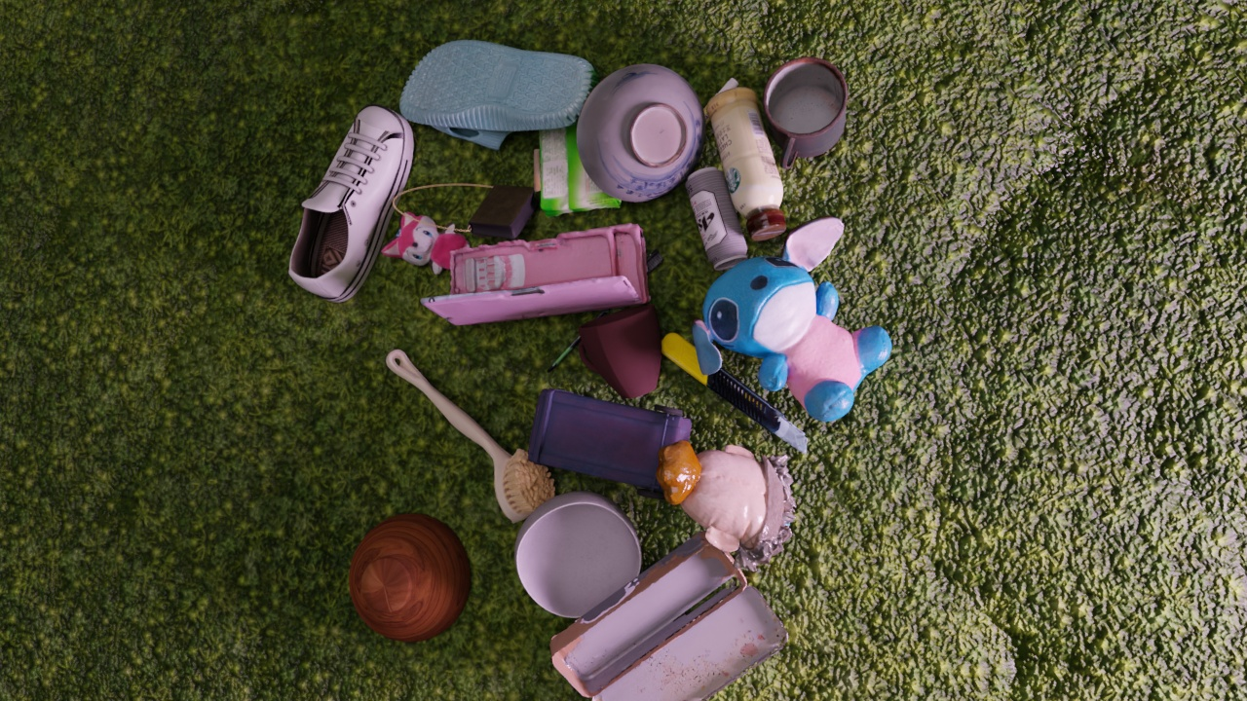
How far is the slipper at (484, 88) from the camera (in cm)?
104.1
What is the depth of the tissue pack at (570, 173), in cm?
102.8
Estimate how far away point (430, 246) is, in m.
1.036
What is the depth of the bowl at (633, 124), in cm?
95.8
